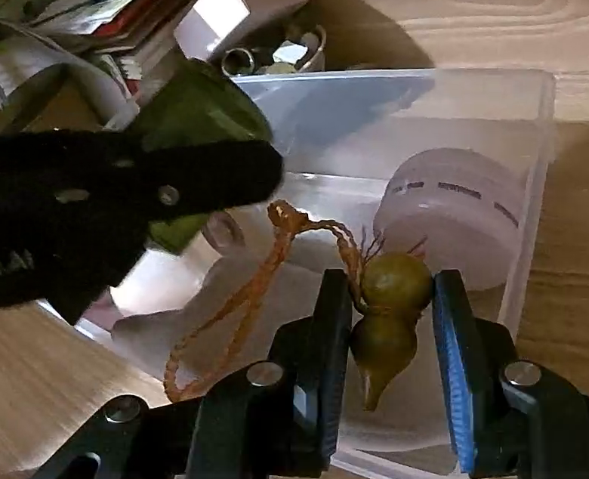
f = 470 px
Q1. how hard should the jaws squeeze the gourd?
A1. gently, so it doesn't crack

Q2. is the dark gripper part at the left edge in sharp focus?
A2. no, it's blurry

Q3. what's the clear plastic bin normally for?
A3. It's for storing and organizing small items.

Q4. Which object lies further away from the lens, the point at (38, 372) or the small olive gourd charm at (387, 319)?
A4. the point at (38, 372)

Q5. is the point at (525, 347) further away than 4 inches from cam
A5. yes

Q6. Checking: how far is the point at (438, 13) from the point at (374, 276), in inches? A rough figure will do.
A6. 9 inches

